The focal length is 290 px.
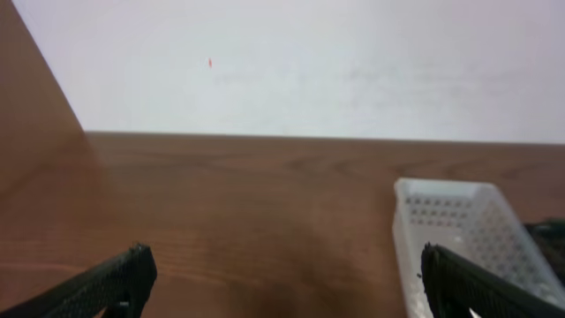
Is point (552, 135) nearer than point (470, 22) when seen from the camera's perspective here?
No

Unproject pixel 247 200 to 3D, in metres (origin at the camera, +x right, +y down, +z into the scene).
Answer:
(-0.063, 0.070, 0.486)

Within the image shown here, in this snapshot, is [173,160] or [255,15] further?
[173,160]

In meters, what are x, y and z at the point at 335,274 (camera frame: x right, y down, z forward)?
(0.067, 0.151, 0.376)

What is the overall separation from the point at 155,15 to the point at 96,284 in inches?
21.80

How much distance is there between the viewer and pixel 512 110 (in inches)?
21.78

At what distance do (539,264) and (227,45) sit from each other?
53.7cm

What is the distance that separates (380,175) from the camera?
528 mm

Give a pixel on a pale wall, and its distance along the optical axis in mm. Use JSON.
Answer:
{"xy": [308, 61], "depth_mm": 532}

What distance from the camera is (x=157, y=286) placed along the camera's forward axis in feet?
1.21

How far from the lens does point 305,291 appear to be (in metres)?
0.36

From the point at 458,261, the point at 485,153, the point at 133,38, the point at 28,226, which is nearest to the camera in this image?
the point at 458,261

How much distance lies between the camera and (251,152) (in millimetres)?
597

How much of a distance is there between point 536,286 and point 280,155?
0.42 meters

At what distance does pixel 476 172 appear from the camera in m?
0.53

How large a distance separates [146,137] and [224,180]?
25.7 centimetres

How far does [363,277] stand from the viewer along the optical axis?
0.37 metres

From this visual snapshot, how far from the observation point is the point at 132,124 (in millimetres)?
658
